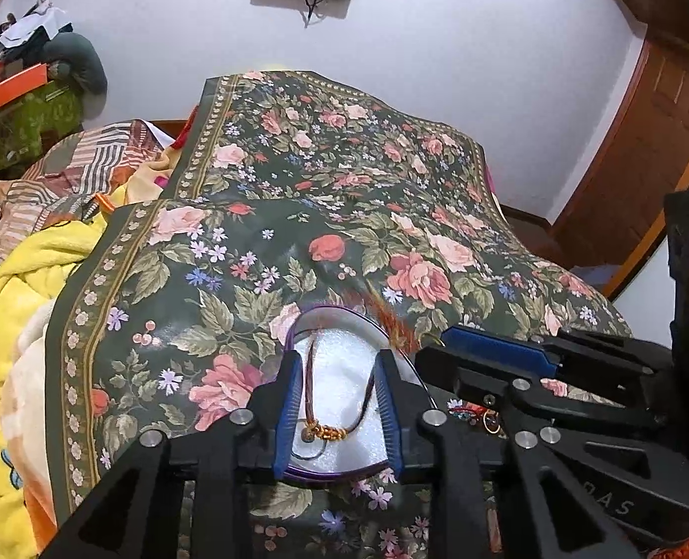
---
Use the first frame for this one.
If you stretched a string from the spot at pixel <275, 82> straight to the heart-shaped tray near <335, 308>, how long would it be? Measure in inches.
22.8
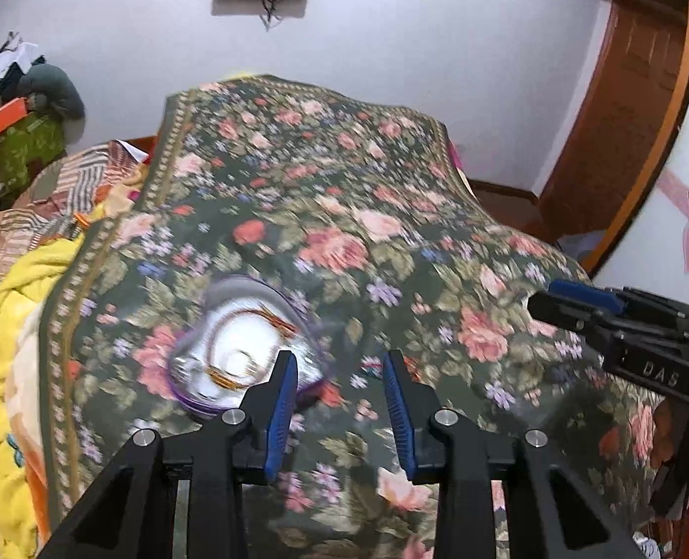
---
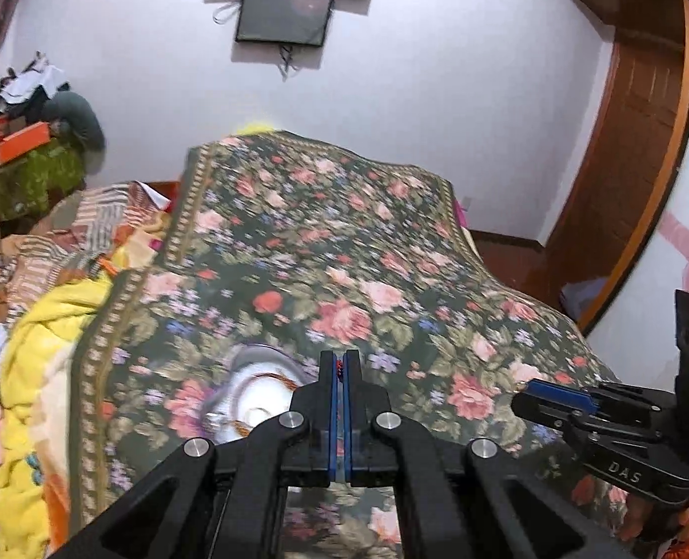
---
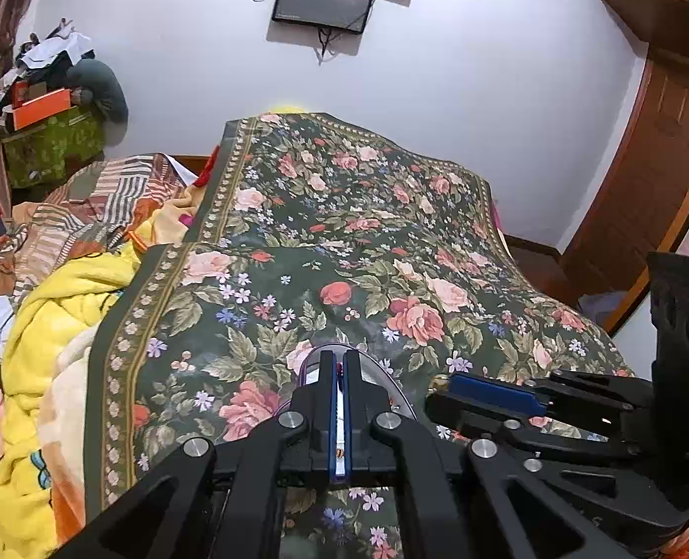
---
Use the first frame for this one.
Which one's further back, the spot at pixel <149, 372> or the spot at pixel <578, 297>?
spot at pixel <578, 297>
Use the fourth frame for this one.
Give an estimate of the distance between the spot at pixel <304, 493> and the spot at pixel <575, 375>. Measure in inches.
7.1
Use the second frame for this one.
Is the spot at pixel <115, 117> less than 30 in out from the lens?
No.
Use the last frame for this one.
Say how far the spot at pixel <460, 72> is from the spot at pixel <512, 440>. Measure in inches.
62.8
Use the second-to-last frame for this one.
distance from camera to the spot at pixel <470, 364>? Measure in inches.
11.9
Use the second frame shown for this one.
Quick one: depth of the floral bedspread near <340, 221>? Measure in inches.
11.7
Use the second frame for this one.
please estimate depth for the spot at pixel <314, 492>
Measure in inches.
5.7
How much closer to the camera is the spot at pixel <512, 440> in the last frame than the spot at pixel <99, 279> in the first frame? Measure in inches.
3.1
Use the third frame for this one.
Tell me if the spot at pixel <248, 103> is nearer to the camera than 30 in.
No.
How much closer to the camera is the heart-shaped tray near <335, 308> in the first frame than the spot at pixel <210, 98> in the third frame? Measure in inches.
37.7
